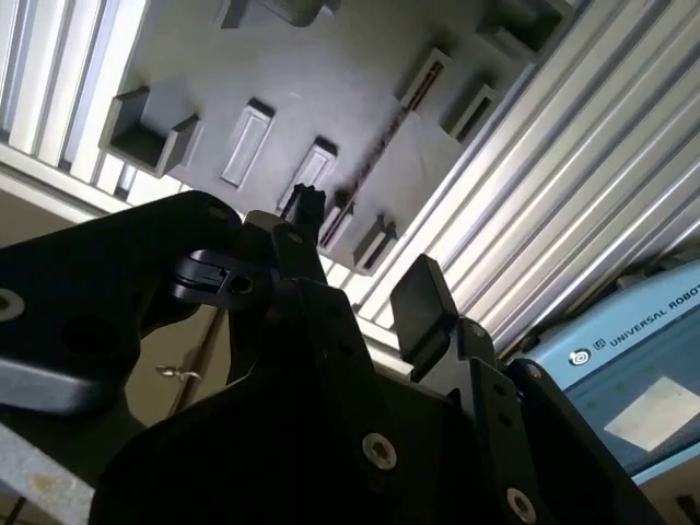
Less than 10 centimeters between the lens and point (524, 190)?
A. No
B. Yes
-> A.
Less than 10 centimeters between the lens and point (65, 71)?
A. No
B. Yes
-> A.
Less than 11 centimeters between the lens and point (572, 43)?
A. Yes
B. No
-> B.
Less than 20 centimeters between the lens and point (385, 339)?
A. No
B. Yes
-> A.
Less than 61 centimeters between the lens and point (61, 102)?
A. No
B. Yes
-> B.
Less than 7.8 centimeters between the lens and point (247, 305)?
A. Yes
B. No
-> B.
